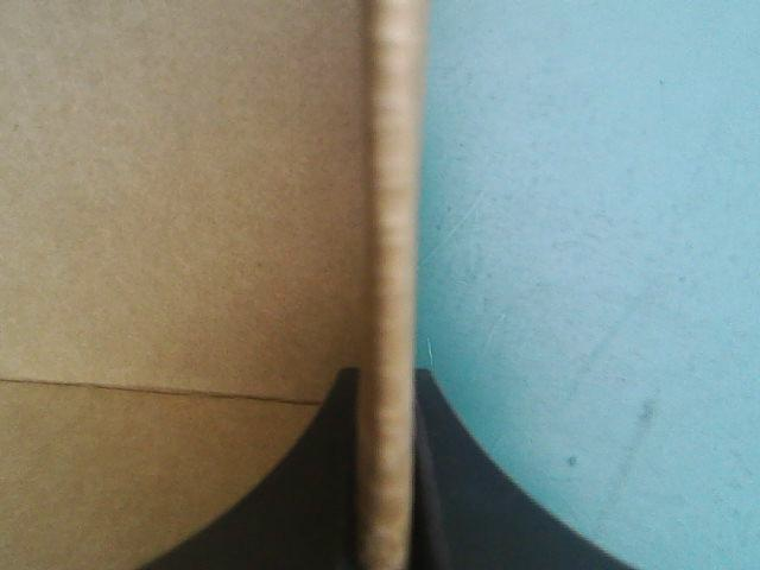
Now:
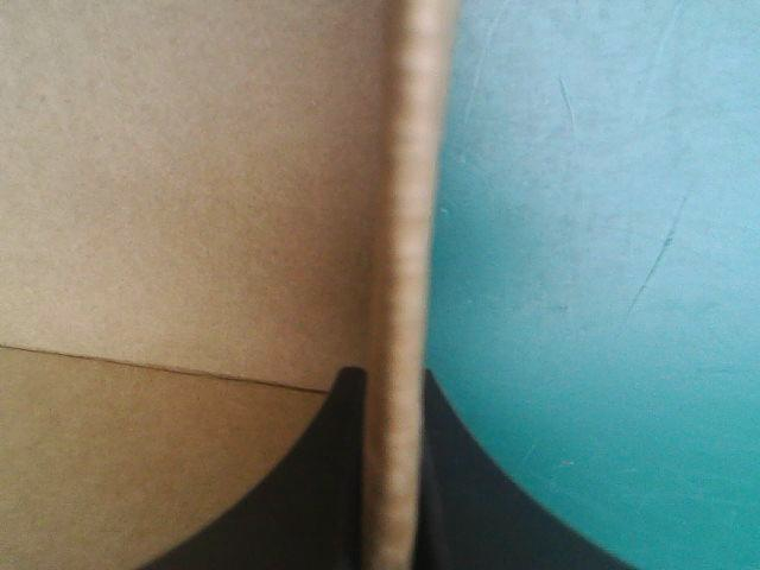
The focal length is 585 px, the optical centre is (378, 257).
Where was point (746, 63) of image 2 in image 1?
[530, 358]
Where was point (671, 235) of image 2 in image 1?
hidden
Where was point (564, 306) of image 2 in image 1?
hidden
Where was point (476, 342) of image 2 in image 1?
hidden
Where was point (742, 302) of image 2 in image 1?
hidden
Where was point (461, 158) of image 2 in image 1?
hidden
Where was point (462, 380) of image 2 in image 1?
hidden
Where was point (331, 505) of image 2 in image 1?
on the gripper
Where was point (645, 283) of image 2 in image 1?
hidden
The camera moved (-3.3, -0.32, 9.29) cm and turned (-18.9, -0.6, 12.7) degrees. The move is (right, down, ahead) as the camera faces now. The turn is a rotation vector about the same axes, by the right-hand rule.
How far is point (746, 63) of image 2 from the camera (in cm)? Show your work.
Match in image 1: (530, 358)
Lens distortion: small
Without the rotation = (530, 358) rotated by (18.9, 0.6, -12.7) degrees = (535, 128)
Disparity in x = 535 - 746 = -211 px
Pixels from centre = 535 - 378 = 157 px
Depth = (focal length × move right - pixels from centre × move ahead) / disparity = (585 × (-3.3) - 157 × 9.29) / (-211) = (-1930.5 - 1458.53) / (-211) = -3389.03 / (-211) = 16.1 cm
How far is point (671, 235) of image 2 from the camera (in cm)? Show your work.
Match in image 1: hidden, so can't triangulate
Depth by eye ≈ 17.5 cm
